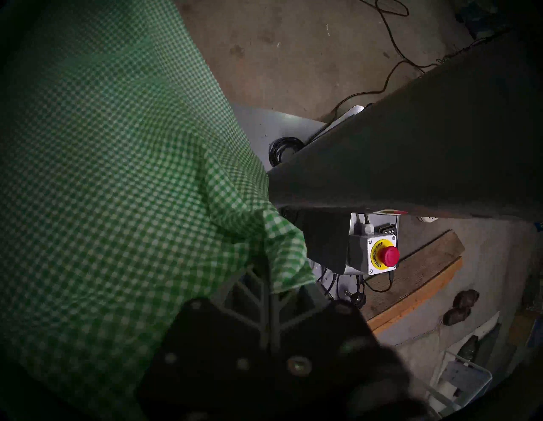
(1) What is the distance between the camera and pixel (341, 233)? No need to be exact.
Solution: Around 19 inches
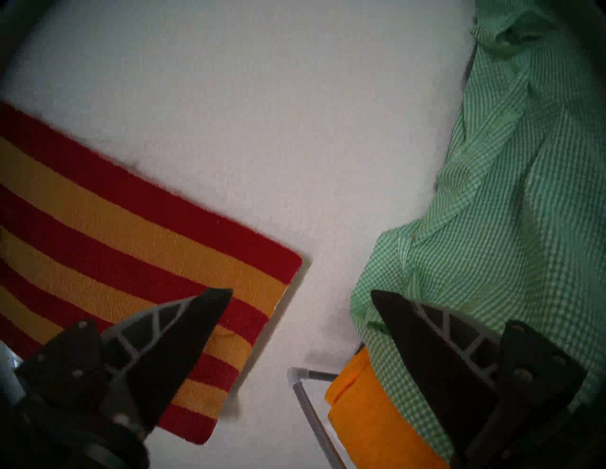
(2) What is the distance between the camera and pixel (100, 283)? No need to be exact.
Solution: Around 10 inches
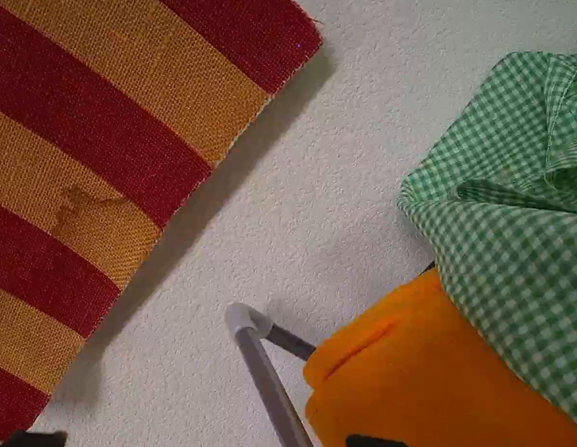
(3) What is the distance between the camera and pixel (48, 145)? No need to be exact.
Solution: Around 10 inches
